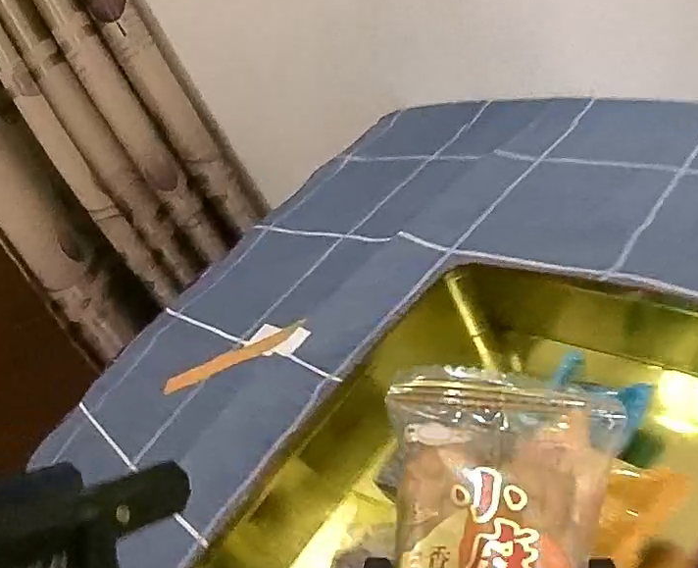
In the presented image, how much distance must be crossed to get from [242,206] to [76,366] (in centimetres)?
43.0

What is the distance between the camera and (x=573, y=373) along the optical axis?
0.826 feet

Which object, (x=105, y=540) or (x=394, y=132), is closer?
(x=105, y=540)

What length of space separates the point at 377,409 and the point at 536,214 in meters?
0.20

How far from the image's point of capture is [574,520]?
4.07 inches

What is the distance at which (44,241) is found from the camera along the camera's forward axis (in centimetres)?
96.4

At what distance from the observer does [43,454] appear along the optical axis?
506mm

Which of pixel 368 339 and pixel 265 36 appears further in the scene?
pixel 265 36

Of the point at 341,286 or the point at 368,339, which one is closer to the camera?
the point at 368,339

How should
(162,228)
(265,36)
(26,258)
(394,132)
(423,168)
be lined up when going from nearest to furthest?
(423,168) → (394,132) → (265,36) → (26,258) → (162,228)

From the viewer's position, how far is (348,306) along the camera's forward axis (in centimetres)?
41.1

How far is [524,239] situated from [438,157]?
199 millimetres

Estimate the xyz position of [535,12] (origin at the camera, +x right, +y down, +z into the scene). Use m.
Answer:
(0.155, -0.261, 0.505)

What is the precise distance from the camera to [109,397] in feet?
1.68

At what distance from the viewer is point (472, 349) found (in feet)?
1.05

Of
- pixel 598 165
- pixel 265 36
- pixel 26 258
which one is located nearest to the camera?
pixel 598 165

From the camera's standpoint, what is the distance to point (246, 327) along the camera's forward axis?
0.47m

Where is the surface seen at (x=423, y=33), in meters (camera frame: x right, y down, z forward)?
(0.068, -0.277, 0.621)

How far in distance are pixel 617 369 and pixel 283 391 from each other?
204 millimetres

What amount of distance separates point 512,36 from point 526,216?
240mm

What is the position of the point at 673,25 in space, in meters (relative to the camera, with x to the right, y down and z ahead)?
(0.244, -0.228, 0.412)

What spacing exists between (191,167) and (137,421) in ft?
2.44

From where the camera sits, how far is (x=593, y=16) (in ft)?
1.52
